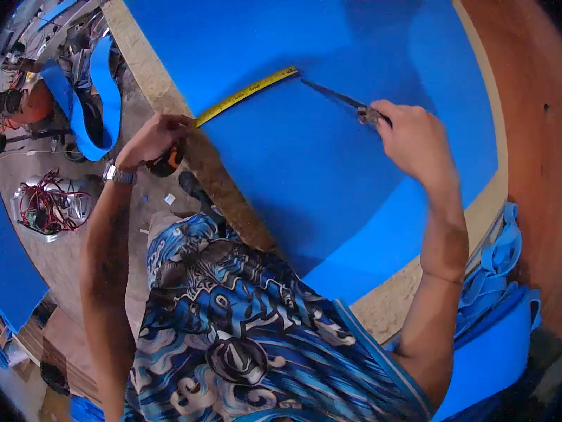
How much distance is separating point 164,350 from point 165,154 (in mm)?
270

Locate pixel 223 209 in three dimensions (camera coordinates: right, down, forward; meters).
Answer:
(-0.113, -0.003, 0.420)

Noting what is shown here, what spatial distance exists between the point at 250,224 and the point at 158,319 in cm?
25.9

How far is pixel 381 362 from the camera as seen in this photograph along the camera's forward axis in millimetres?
169

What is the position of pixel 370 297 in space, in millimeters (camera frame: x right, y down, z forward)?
(286, 275, 607)

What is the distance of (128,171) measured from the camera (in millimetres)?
246

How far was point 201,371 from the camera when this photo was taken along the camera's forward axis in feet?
0.491

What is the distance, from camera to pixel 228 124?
0.347 metres

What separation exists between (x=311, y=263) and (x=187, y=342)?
1.091 ft

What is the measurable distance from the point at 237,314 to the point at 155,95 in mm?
401

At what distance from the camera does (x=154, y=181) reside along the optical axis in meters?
1.151

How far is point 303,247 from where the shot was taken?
457 millimetres

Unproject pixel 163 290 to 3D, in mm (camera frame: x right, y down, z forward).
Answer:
(-188, 128, 293)

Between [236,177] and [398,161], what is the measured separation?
0.273 m

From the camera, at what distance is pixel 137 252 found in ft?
4.167

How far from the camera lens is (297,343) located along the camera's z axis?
0.198 m

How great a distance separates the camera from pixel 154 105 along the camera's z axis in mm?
317
